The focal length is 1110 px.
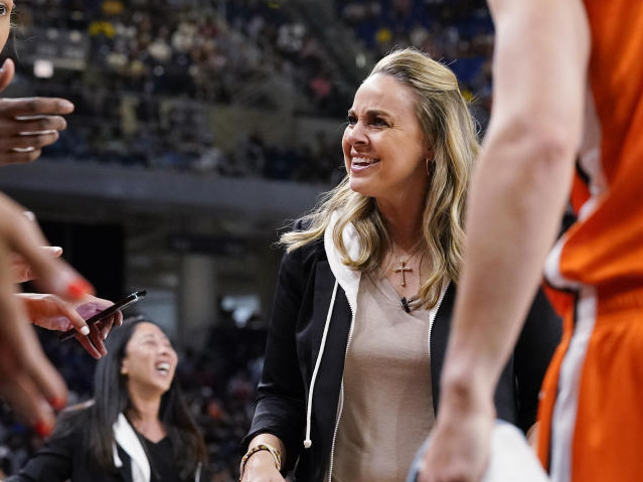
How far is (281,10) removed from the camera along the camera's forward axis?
75.0ft

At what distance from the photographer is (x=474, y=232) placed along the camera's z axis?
59.5 inches

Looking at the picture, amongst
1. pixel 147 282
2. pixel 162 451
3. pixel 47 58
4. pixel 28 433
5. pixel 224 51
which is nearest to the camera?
pixel 162 451

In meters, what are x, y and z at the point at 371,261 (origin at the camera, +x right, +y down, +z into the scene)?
(0.14, 0.06, 3.09)

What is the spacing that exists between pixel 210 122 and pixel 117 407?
13.3 m

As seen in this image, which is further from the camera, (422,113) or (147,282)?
(147,282)

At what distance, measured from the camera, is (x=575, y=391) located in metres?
1.62

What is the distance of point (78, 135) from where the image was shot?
16516 millimetres

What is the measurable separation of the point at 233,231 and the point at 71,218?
338 centimetres

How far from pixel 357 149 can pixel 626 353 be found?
161cm

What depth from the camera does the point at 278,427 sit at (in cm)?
298

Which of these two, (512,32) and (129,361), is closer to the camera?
(512,32)

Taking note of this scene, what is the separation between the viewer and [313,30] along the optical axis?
76.4ft

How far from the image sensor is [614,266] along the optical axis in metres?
1.64

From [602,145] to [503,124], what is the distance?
0.25 metres

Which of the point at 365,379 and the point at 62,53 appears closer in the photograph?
the point at 365,379

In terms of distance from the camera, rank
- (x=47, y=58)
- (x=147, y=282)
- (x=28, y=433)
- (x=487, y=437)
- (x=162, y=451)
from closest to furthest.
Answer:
(x=487, y=437) → (x=162, y=451) → (x=28, y=433) → (x=47, y=58) → (x=147, y=282)

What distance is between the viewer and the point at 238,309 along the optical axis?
2536cm

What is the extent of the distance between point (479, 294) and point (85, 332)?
5.08 feet

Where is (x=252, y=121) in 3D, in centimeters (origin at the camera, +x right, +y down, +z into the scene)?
(-121, -209, 1939)

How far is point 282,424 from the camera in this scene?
9.81 ft

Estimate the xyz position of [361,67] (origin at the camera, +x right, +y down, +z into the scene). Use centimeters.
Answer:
(80, -342, 2195)

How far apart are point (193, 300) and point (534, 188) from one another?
21.3 m
